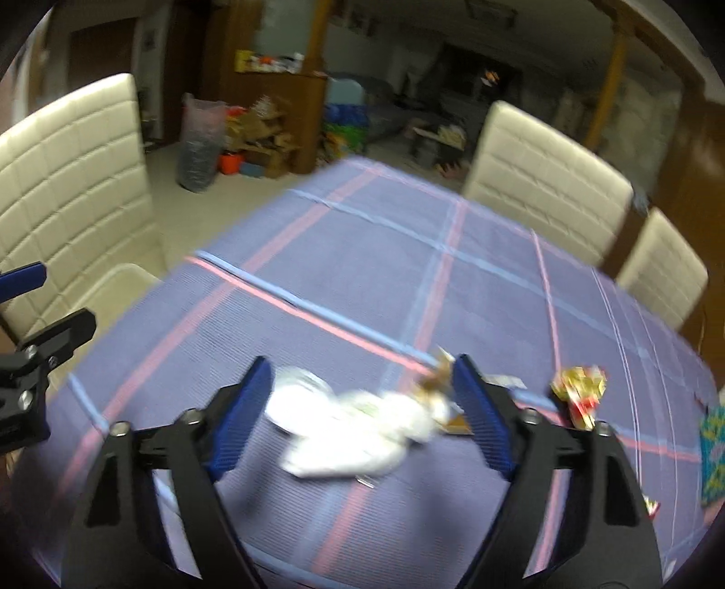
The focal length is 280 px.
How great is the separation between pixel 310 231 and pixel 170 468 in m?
0.264

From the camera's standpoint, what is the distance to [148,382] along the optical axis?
0.140 meters

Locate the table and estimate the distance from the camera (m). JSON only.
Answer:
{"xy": [495, 294], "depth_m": 0.276}

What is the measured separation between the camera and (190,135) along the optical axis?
1.533 metres

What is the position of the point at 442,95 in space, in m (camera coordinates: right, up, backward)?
(1.638, 3.942, -4.462)

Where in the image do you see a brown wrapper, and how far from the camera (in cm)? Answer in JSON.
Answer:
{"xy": [440, 376], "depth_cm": 16.6}

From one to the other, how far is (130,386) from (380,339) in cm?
19.0

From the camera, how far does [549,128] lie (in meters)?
0.411

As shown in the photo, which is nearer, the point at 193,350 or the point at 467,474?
the point at 467,474

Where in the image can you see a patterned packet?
(714, 453)

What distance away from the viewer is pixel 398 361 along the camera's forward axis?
0.650ft

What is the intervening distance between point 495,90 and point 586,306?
587.6 centimetres

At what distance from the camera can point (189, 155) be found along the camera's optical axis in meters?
1.602

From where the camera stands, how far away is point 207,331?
18.1 centimetres

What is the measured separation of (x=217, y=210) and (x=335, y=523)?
187.6 cm

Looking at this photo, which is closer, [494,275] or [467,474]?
[467,474]

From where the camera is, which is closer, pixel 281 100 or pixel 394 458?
pixel 394 458

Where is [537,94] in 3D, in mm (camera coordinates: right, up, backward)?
(3297, 3698, -3477)

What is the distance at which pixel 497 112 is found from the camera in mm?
423

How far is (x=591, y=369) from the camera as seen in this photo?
7.24 inches

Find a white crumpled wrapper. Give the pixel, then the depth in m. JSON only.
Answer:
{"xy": [358, 435], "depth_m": 0.131}

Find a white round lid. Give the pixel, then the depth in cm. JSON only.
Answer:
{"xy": [295, 399], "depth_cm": 15.3}

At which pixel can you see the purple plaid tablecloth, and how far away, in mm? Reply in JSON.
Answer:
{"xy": [363, 272], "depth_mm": 259}
